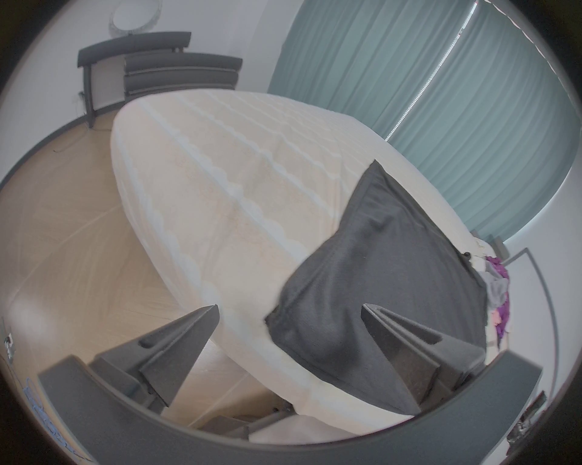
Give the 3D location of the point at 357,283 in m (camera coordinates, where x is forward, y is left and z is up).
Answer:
(0.131, -0.060, -0.046)

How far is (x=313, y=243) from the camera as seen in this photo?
0.491ft

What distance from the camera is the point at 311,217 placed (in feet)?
0.55

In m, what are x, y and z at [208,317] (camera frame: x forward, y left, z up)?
(0.079, 0.048, -0.050)

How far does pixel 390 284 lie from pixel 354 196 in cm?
13.9

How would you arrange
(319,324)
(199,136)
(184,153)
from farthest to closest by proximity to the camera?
(199,136), (184,153), (319,324)

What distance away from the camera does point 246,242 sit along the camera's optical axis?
4.93 inches

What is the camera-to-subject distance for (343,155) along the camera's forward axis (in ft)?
1.05

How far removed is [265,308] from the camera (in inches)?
4.14

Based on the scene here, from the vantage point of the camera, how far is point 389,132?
3.919ft

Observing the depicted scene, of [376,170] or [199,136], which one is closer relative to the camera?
[199,136]

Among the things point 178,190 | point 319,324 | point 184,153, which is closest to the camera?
point 319,324

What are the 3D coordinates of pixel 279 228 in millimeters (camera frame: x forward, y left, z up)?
(145, 10, 4)

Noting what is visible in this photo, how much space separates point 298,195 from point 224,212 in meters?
0.09

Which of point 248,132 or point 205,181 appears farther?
point 248,132

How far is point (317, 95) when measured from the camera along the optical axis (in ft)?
4.64

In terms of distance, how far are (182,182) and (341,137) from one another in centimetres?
44.7

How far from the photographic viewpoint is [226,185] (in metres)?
0.15

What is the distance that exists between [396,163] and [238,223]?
73.5 centimetres

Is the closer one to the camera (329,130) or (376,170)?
(376,170)

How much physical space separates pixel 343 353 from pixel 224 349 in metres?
0.10

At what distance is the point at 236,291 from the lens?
0.10m

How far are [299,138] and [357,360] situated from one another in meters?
0.34
